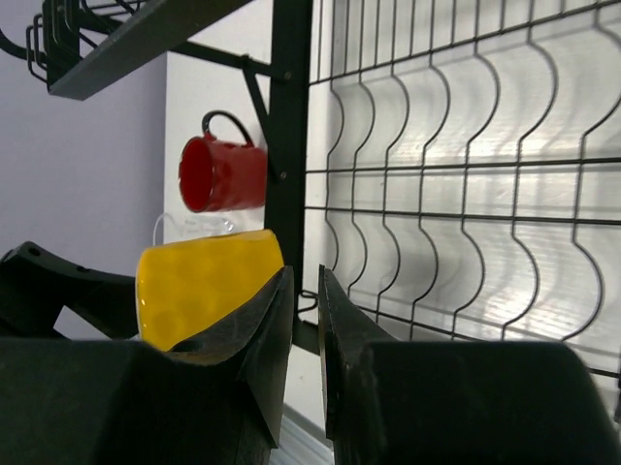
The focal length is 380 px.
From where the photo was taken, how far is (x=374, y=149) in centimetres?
36.3

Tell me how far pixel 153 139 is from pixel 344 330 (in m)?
0.732

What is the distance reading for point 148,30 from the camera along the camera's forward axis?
139mm

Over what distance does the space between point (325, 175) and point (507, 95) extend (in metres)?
0.192

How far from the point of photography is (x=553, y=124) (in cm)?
25.4

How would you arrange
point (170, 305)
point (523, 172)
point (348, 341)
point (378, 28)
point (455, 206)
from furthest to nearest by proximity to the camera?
point (378, 28) → point (455, 206) → point (523, 172) → point (170, 305) → point (348, 341)

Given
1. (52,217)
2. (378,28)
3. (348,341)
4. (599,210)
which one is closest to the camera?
(348,341)

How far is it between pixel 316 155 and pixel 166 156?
15.60 inches

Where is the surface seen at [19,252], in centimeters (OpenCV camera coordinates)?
(-20.0, 1.5, 25.2)

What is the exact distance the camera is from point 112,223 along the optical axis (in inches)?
26.96

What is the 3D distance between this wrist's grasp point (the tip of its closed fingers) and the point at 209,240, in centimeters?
11.3

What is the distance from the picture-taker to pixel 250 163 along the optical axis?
0.454 metres

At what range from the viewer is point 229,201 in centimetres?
43.7

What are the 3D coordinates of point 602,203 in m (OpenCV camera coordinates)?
(0.178, -0.016, 0.236)

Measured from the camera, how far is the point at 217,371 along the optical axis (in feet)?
0.166

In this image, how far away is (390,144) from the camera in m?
0.347

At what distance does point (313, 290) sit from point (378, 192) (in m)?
0.138

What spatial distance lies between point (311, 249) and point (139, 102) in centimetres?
48.5

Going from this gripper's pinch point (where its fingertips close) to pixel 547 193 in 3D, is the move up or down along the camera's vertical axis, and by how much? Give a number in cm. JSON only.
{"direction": "up", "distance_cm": 4.4}

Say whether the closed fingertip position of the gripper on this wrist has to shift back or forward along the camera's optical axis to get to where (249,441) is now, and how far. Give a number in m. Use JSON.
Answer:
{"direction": "back", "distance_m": 0.077}

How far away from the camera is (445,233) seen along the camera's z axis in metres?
0.313

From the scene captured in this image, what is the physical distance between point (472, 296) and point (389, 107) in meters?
0.182

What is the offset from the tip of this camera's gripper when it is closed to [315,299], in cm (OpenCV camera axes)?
(0.3, 5.9, 27.6)

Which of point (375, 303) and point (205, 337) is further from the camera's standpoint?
point (375, 303)

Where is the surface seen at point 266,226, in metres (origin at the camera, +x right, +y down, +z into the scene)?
(-0.051, -0.004, 0.373)

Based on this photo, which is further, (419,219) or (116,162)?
(116,162)

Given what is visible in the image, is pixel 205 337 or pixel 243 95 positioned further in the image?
pixel 243 95
